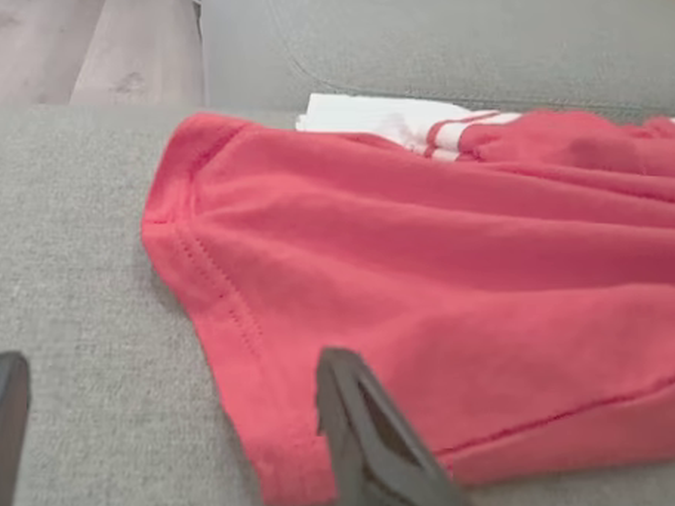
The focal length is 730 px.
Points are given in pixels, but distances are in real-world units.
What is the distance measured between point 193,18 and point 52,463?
2002 mm

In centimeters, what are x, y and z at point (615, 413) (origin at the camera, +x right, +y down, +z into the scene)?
(6.5, 3.9, 19.0)

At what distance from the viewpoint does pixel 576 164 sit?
0.867 ft

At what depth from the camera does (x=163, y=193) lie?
0.26 metres

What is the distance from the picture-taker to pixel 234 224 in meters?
0.23

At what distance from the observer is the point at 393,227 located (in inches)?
8.81

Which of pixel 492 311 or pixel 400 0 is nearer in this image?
pixel 492 311

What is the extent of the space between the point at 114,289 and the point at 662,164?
18.3 centimetres

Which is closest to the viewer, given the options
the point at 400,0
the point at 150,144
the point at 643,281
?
the point at 643,281

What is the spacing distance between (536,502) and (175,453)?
0.09 meters

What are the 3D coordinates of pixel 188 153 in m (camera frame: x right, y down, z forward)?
(-0.055, -0.037, 0.267)

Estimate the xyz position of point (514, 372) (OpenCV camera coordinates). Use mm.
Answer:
(42, 29, 188)

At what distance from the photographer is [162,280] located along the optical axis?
0.723 ft

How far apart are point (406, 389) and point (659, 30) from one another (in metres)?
0.68

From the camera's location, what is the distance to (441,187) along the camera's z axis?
9.60 inches

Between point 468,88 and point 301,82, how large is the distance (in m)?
0.13

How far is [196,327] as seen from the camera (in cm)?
21.5

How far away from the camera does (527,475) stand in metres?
0.19

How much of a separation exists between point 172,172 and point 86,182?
0.161 ft

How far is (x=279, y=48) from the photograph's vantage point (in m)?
0.70

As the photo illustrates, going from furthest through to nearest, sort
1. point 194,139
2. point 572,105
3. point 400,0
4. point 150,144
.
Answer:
point 400,0, point 572,105, point 150,144, point 194,139

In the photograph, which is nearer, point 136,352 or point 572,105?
point 136,352

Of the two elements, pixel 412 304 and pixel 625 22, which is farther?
pixel 625 22
